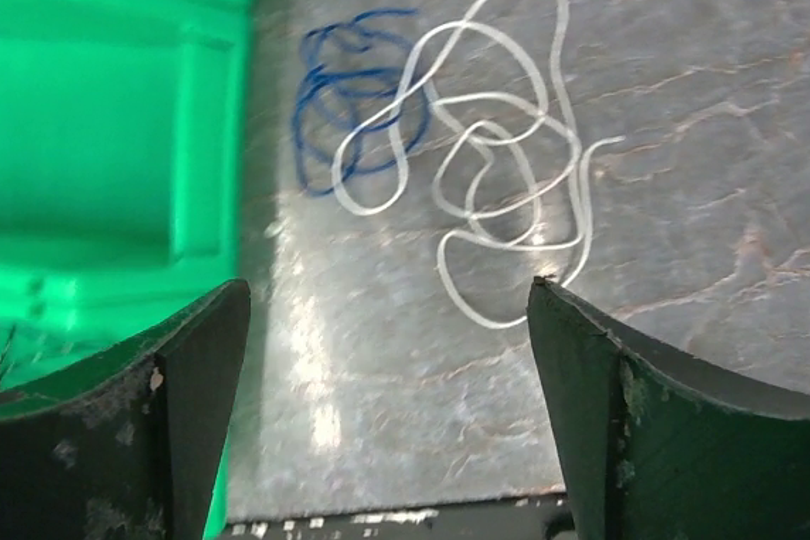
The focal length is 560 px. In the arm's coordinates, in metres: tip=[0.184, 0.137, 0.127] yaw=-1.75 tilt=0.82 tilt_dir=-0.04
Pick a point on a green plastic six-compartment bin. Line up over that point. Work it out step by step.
Green plastic six-compartment bin: at (97, 4)
Going straight down, the gripper lands at: (425, 248)
Gap right in the picture ≈ -0.114 m
Gap up in the picture ≈ 0.098 m
Picture right, in the arm's axes = (cos(yaw), sin(yaw)) = (cos(-1.75), sin(-1.75)) = (-0.178, -0.984)
Picture up, in the arm's axes = (-sin(yaw), cos(yaw)) = (0.984, -0.178)
Move = gap right · picture right + gap up · picture up = -0.114 · (-0.178, -0.984) + 0.098 · (0.984, -0.178) = (0.117, 0.095) m
Goal = tip + move = (0.184, 0.137) + (0.117, 0.095) = (0.301, 0.232) m
Length of the move = √(0.117² + 0.095²) = 0.151 m
Lined up before moving (within 0.02 m)? 0.151 ≥ 0.02, so no
